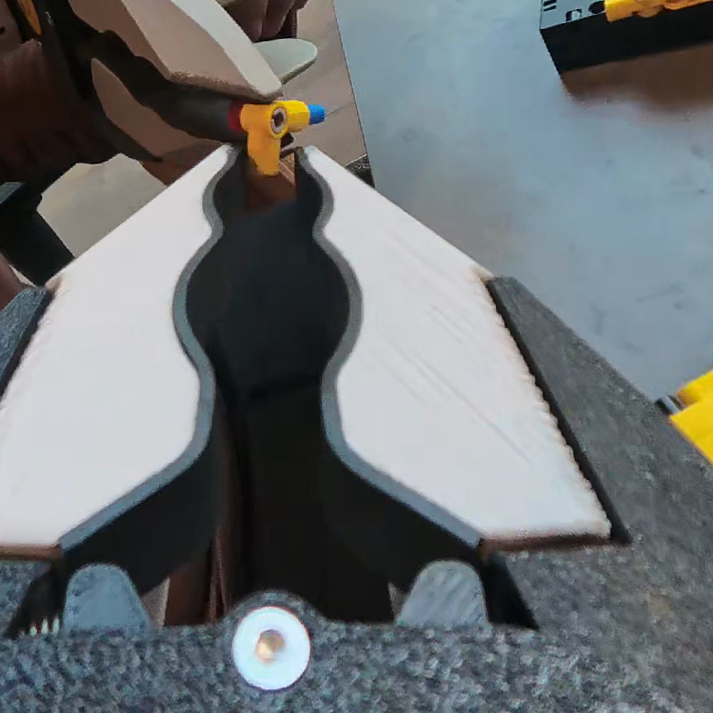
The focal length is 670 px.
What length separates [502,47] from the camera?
0.280 metres

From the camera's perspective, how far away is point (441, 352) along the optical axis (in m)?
0.088

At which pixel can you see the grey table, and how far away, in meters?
[602, 202], 0.232 meters

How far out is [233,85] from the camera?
0.135 meters

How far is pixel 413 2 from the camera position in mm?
322

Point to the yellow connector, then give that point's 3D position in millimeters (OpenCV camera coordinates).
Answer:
(269, 129), at (-18, -47, 130)

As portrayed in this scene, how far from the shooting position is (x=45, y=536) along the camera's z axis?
65mm

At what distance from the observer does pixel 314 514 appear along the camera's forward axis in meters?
0.354

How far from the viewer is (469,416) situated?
0.081m

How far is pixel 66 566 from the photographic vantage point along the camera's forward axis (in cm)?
6.5
